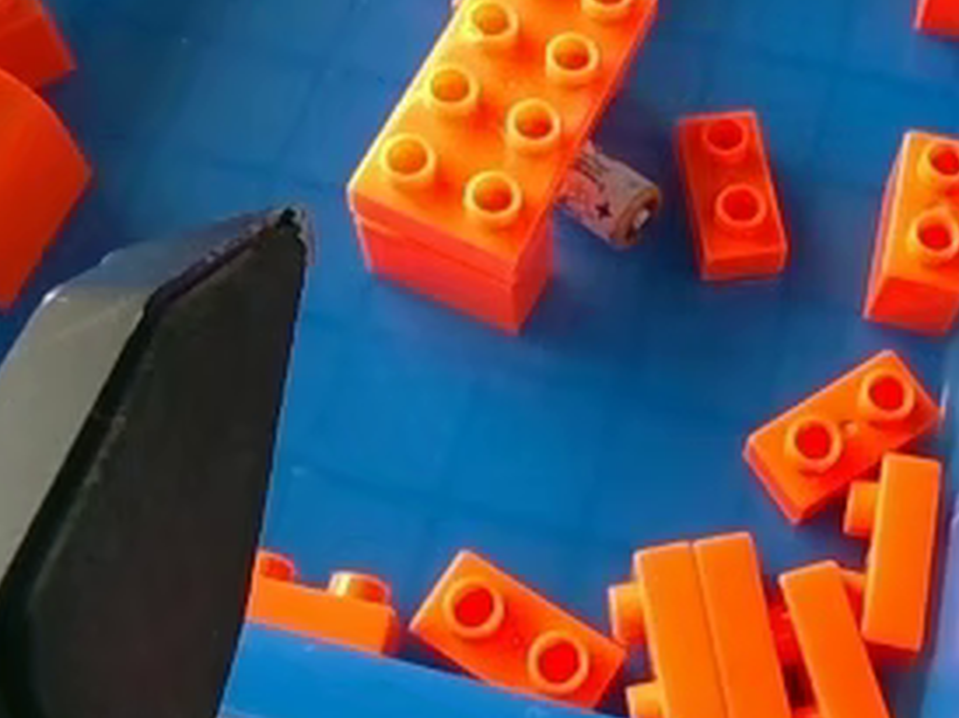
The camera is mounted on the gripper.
Question: Looking at this picture, how long is the orange brick located at (873, 411)? Round it.
Answer: 3cm

Question: Depth to the orange brick located at (873, 411), please. Round it.
Answer: 22cm

Question: Would the orange brick located at (873, 411) make it through a 3cm-wide passage?
Answer: yes

